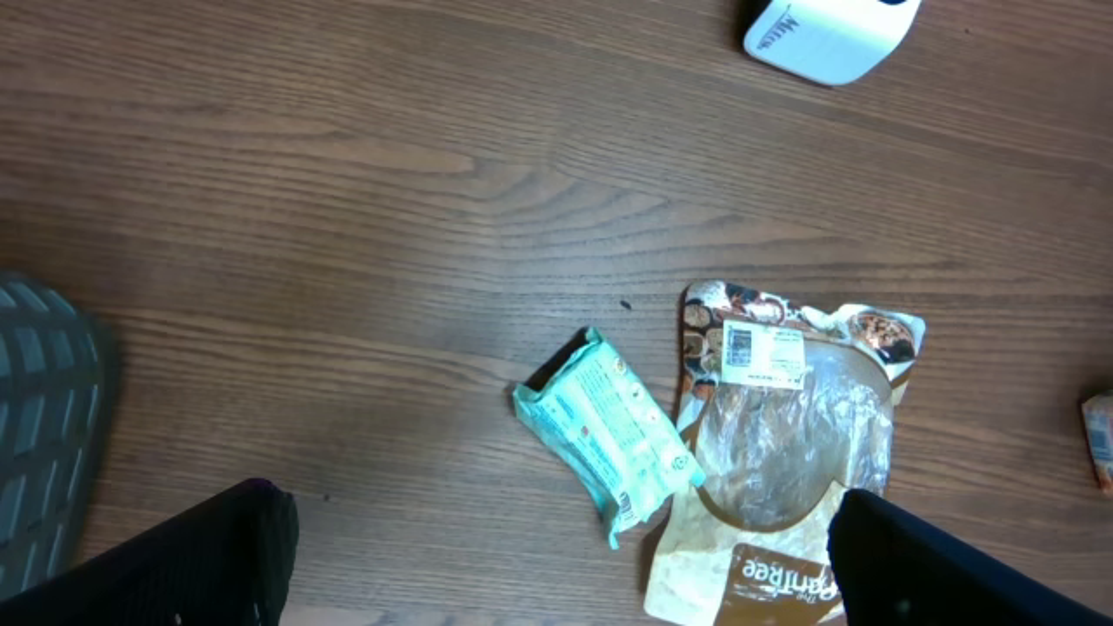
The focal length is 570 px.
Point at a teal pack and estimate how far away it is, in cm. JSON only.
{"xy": [597, 418], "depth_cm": 33.9}
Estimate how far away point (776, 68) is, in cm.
39.8
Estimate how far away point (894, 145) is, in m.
0.417
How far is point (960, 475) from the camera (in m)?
0.425
